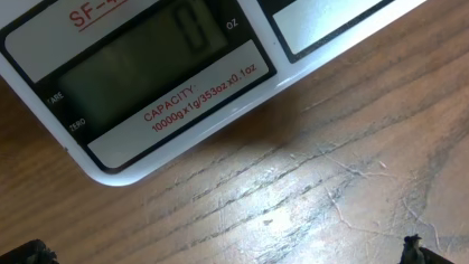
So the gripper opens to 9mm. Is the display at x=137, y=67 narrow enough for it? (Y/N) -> N.
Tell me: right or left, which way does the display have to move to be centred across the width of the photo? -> Right.
